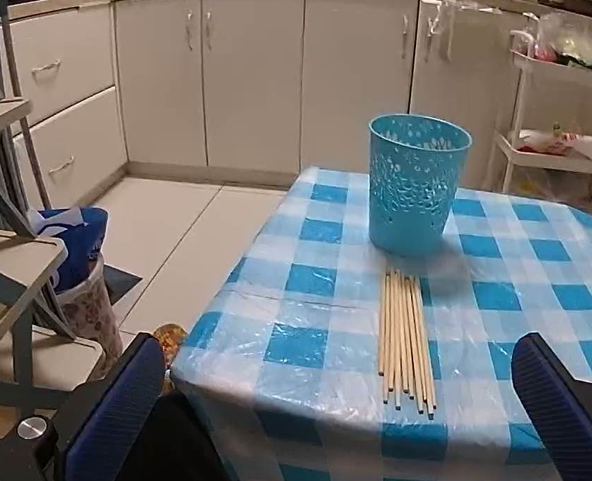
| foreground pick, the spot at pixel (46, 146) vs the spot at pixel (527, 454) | The spot at pixel (527, 454). |
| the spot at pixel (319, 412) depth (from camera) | 1.2 ft. |
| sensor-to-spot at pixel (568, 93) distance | 4.0 ft. |
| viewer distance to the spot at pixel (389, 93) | 4.6 ft. |
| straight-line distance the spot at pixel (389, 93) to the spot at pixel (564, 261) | 3.3 ft. |
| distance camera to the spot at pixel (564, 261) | 1.8 ft. |
